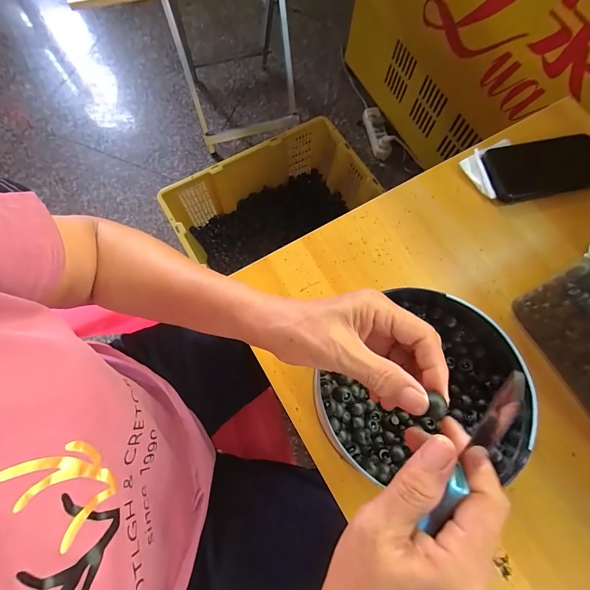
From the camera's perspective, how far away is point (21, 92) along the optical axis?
1.088m

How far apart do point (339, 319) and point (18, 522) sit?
0.662 feet

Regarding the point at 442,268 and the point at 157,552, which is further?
the point at 442,268

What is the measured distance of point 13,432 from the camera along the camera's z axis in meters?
0.163

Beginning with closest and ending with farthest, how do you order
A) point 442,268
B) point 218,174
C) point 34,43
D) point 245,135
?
point 442,268 → point 218,174 → point 245,135 → point 34,43

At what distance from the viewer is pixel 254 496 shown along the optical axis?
442 millimetres

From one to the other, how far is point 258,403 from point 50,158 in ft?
3.512

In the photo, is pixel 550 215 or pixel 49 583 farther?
pixel 550 215

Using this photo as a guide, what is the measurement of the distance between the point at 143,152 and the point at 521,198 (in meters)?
1.081

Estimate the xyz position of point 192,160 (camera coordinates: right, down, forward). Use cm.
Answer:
(-33.4, -43.9, 104.7)

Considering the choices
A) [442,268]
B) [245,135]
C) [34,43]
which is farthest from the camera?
[34,43]

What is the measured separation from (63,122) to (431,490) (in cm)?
141.4

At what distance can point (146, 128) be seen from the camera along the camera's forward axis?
42.81 inches

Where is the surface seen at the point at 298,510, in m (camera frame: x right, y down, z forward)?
(0.005, 0.282, 0.420)

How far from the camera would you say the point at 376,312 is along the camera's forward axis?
21.7 cm

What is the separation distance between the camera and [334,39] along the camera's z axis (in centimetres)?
122.6

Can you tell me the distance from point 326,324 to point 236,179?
713 millimetres

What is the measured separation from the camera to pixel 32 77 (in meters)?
1.119

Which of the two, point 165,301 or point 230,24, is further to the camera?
point 230,24

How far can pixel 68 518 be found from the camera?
17.9cm

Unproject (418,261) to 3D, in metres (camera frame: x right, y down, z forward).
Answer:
(0.154, -0.042, 0.401)

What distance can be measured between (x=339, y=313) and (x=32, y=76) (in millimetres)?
1523

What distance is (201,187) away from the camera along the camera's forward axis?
797mm
